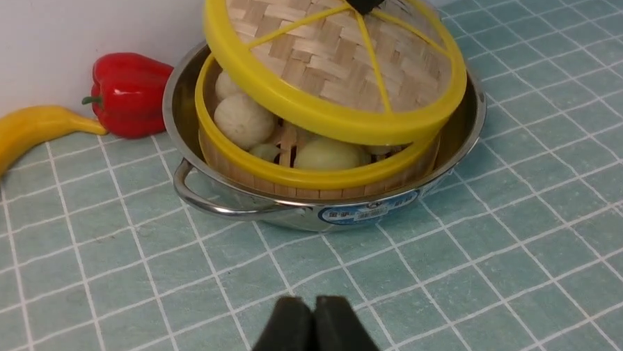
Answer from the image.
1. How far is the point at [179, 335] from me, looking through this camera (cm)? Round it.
around 45 centimetres
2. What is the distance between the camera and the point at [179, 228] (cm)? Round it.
around 53 centimetres
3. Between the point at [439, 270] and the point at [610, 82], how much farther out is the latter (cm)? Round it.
around 18 centimetres
